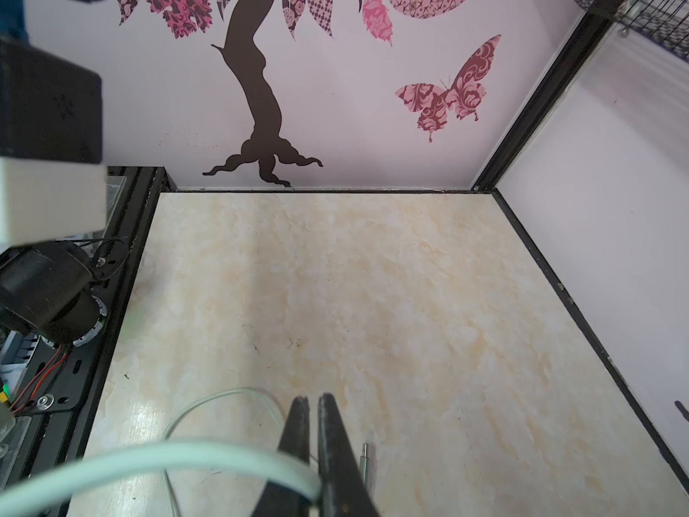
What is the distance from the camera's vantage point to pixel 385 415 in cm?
38.4

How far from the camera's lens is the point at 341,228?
54.6 cm

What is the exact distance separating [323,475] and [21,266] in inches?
13.97

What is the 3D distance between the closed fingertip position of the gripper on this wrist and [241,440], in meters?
0.304

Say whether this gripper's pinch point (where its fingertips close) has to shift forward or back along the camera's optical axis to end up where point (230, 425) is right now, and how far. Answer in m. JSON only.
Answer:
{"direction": "forward", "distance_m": 0.244}

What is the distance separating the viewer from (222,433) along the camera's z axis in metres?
0.334

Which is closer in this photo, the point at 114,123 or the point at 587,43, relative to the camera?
the point at 114,123

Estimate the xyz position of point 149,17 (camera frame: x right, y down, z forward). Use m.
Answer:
(-0.277, -0.322, 0.370)

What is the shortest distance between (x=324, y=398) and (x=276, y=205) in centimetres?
48.9

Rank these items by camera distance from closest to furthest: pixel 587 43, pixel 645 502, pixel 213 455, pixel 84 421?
1. pixel 213 455
2. pixel 84 421
3. pixel 645 502
4. pixel 587 43

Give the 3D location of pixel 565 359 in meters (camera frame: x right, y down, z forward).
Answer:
(0.328, 0.140, 0.485)

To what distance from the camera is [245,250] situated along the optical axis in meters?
0.477

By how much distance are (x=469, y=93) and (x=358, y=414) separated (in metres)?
0.552

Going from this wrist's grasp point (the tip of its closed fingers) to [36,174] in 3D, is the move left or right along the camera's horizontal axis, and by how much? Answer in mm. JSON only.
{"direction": "left", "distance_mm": 68}

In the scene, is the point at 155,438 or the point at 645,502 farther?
the point at 645,502

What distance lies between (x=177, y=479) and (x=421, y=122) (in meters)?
0.648

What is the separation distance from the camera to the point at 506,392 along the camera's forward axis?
43.6 centimetres

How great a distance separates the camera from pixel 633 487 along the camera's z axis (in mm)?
404

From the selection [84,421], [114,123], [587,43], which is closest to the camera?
[84,421]

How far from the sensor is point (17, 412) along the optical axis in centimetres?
28.8

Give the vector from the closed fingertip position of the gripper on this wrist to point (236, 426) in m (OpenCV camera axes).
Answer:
(-0.118, 0.140, 0.245)

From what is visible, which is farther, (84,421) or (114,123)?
(114,123)

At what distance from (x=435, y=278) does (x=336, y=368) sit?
230 millimetres

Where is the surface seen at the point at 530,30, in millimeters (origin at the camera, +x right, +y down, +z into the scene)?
(301, -350, 496)

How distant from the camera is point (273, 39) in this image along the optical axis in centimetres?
42.6

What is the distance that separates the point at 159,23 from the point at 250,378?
0.485 metres

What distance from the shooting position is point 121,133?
48.4 centimetres
